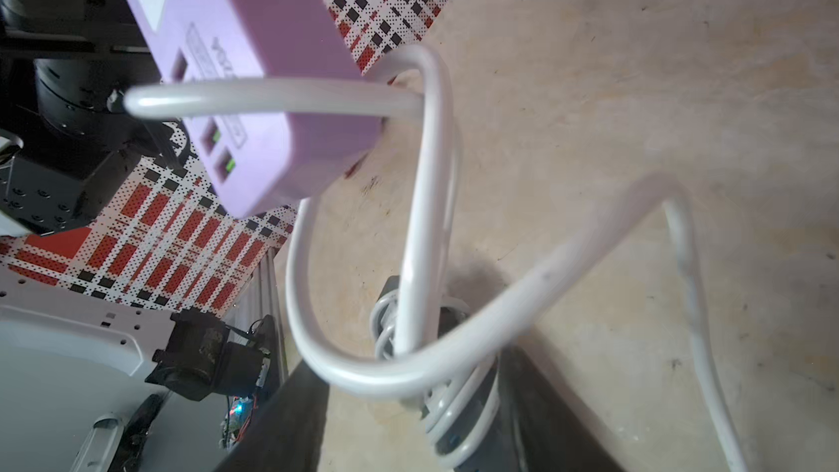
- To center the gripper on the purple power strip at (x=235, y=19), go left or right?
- Easy: left.
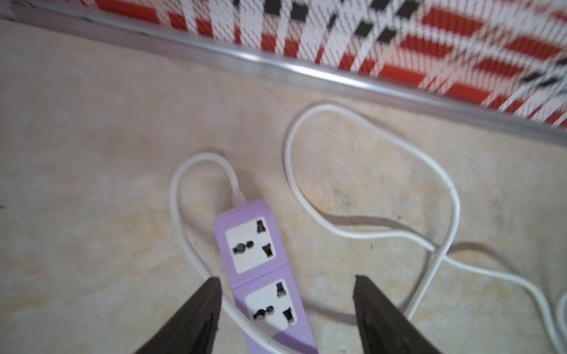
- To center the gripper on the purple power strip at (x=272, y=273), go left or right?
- Easy: left.
